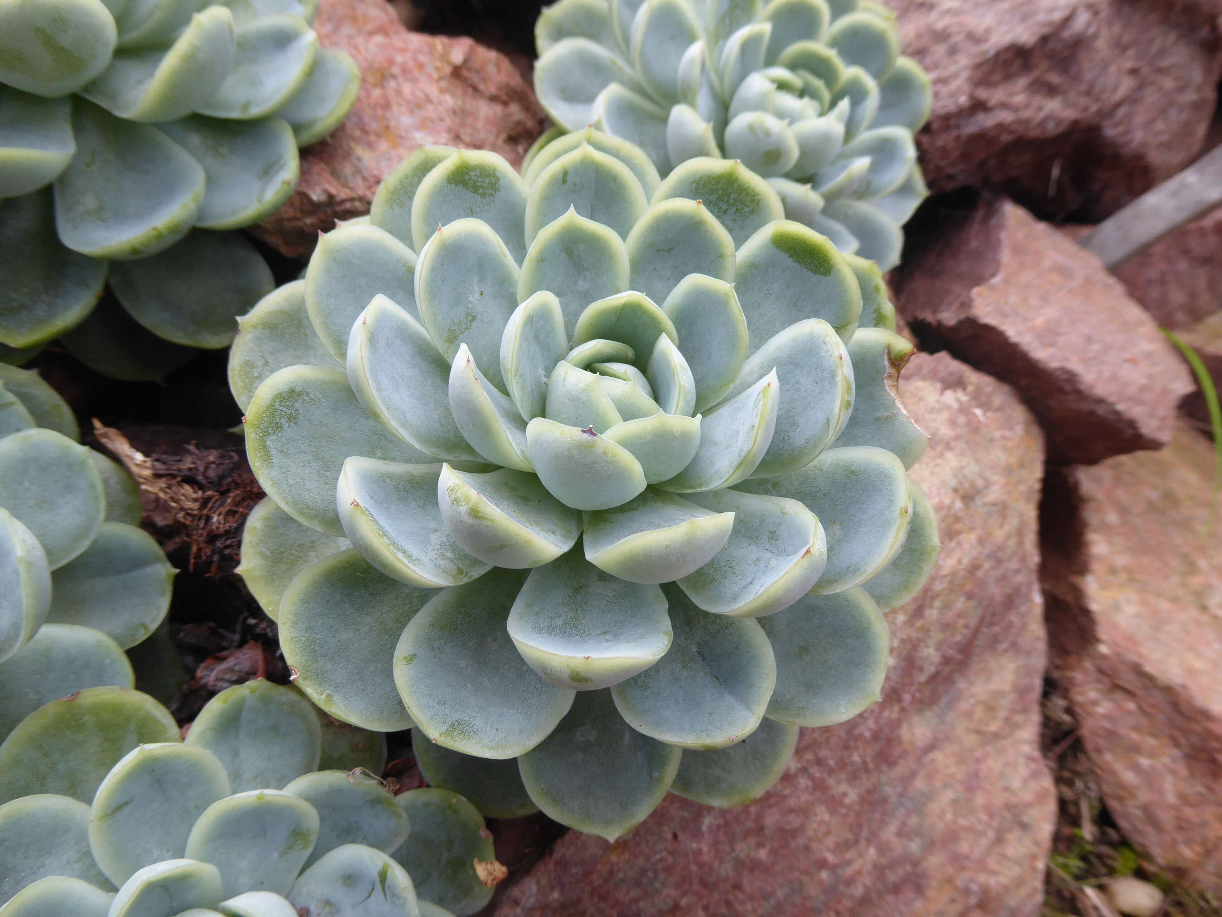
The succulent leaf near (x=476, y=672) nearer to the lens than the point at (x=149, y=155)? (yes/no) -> yes
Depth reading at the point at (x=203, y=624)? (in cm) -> About 21.6 cm from the camera.
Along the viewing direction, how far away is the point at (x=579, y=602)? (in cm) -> I'd say 15.9 cm.
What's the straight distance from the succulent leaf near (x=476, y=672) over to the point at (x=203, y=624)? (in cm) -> That's roughly 9.1 cm.
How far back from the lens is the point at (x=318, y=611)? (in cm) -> It's about 16.4 cm away.
